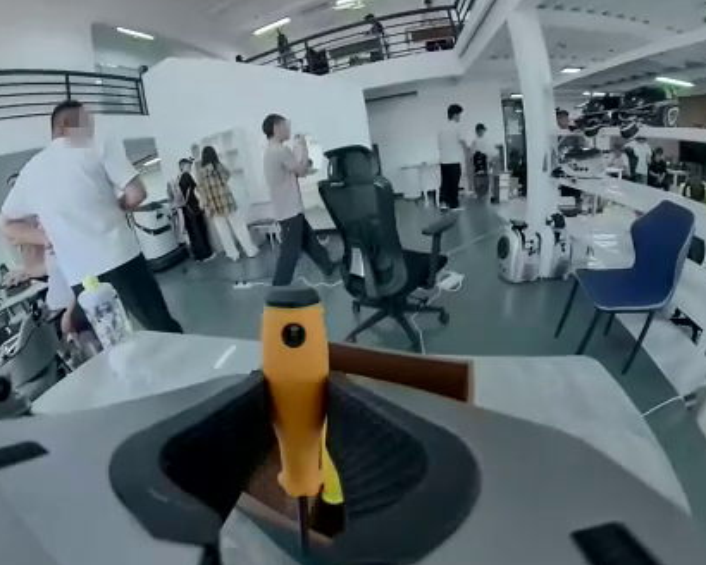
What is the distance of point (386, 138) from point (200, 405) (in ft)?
18.146

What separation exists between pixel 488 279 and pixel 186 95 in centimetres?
493.3

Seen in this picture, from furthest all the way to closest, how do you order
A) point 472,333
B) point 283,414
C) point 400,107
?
1. point 400,107
2. point 472,333
3. point 283,414

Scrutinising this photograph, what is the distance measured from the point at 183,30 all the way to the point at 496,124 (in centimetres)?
703.5

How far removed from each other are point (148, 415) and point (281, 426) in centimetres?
6.1

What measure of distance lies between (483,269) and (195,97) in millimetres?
4701

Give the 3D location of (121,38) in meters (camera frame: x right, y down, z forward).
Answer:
(-4.194, -4.616, 2.311)

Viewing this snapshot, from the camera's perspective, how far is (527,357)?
18.13 inches

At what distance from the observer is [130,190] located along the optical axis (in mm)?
832

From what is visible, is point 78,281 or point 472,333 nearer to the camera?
point 78,281

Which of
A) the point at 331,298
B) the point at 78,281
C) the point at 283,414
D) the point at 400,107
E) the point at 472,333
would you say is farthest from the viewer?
the point at 400,107

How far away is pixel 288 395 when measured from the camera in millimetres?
105

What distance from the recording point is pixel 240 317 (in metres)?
2.099

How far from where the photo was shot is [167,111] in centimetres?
309.2

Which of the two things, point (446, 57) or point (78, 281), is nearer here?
point (78, 281)

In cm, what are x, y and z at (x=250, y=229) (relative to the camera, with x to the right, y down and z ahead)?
(-161.5, -82.2, 381.3)

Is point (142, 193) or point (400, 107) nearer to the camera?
point (142, 193)

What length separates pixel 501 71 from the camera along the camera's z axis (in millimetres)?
3731

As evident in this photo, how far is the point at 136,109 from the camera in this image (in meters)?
3.072

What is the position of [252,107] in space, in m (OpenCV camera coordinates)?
(-1.424, -2.619, 3.117)

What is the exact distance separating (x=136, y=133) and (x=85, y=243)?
4.381 metres

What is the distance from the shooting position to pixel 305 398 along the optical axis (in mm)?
107

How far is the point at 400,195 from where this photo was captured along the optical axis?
17.047 ft
